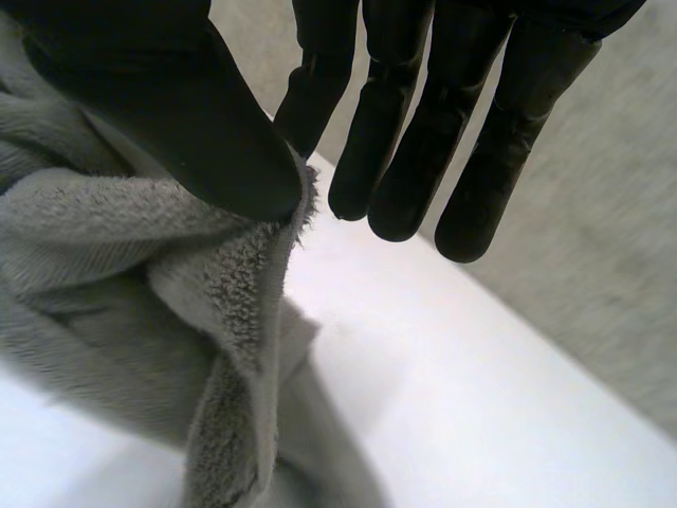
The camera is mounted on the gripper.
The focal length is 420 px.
What's the distance between pixel (611, 124) and pixel (505, 316)? [millimeters] Return JSON. Answer: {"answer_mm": 296}
What distance separates pixel (656, 347) from the camera? [millimeters] Return JSON. Answer: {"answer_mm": 561}
So how far away from us is pixel (675, 227) in this picture? [millimeters] Return JSON. Answer: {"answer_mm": 524}
